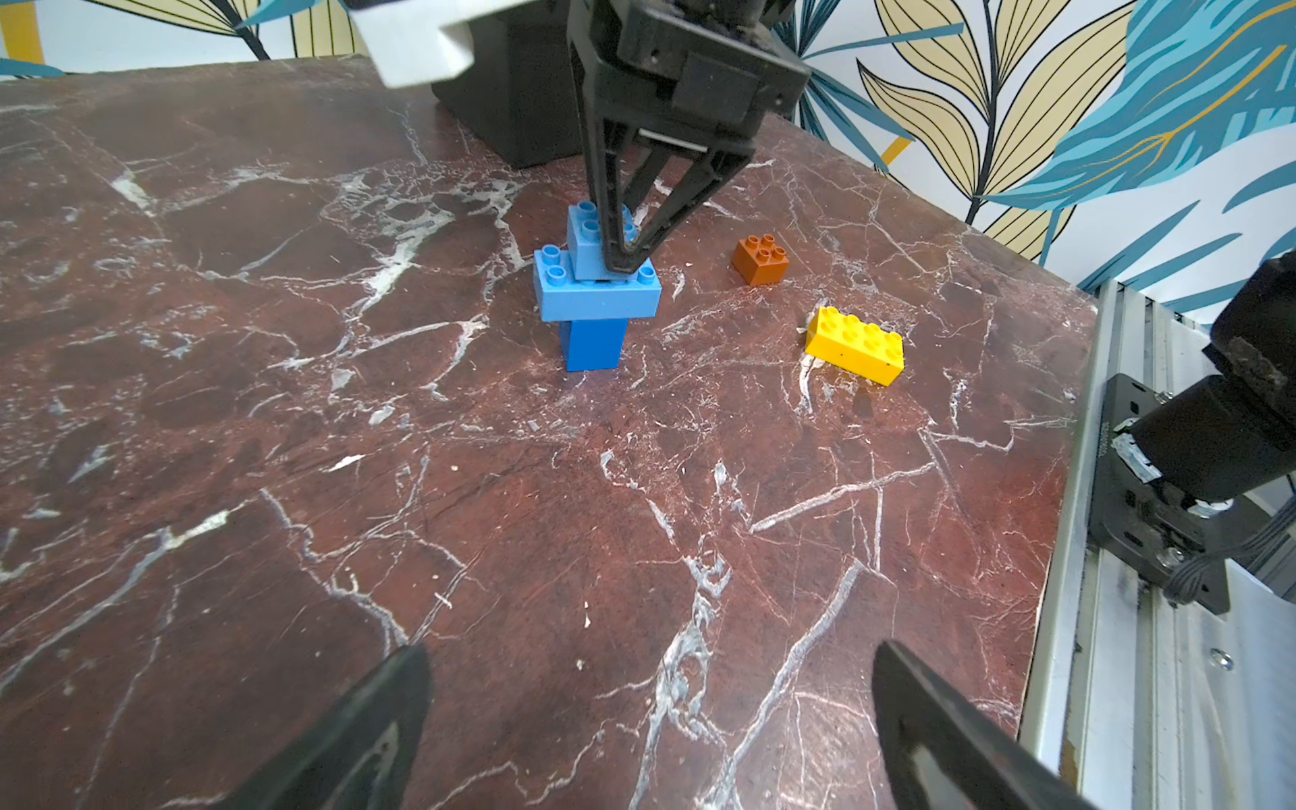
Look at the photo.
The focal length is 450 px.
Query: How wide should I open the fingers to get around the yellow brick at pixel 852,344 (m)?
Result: 0.035 m
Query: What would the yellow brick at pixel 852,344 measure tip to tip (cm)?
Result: 6.9 cm
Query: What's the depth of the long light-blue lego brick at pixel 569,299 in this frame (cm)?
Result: 23.1 cm
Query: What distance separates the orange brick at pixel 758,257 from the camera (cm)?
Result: 35.9 cm
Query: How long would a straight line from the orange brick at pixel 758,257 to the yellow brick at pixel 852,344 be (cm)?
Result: 9.8 cm
